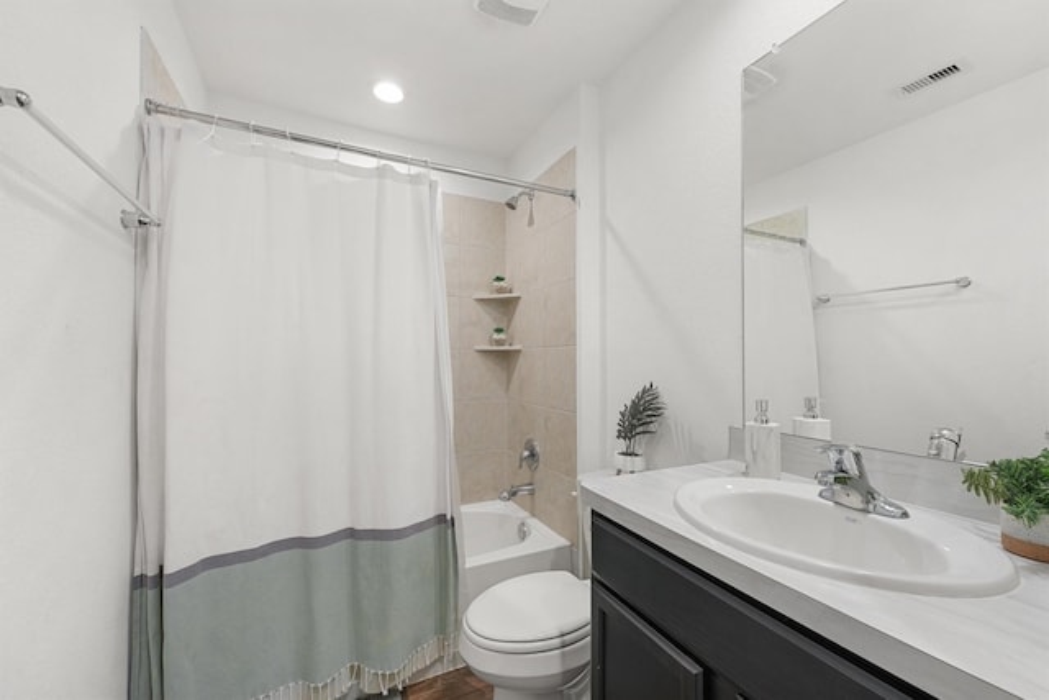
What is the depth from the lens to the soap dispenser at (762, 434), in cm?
108.4
